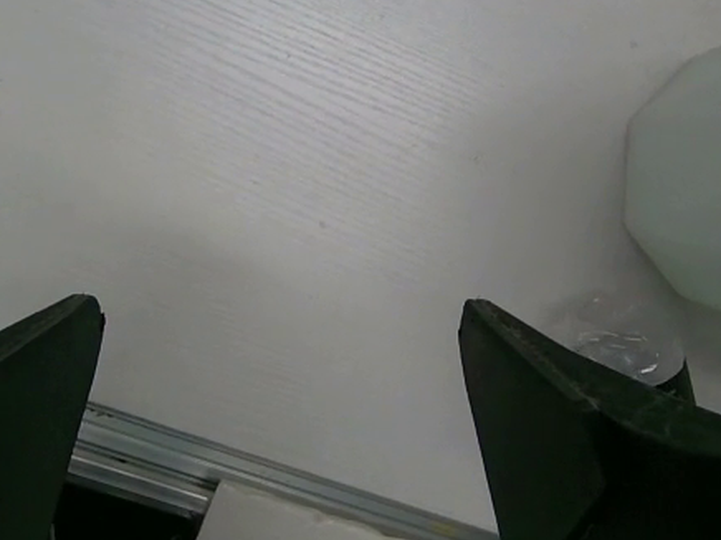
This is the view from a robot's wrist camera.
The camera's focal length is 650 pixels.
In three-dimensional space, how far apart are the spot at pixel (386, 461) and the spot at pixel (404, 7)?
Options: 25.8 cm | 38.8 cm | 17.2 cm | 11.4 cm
25.8 cm
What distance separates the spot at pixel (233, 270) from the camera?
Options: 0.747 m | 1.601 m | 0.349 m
0.349 m
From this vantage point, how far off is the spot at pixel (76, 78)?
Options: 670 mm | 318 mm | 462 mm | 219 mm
318 mm
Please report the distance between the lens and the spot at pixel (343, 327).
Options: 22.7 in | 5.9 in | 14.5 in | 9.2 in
14.5 in
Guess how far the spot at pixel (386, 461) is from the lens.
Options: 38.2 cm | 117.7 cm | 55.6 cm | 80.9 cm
38.2 cm
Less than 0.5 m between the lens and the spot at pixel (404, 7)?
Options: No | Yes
Yes
